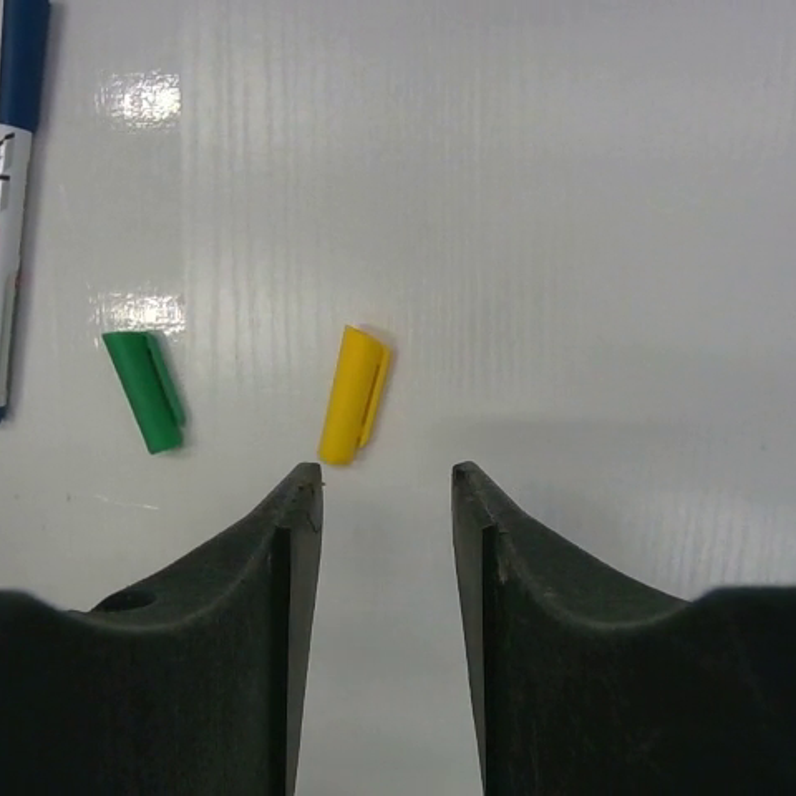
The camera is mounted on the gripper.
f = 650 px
[request] Along its longest axis, how long is the green cap at x=135, y=352?
[reply] 3.9cm
[request] What's the span of the yellow cap at x=364, y=364 along its longest direction?
[reply] 3.9cm
[request] open gripper how much for the green cap at x=135, y=352?
[reply] 1.4cm
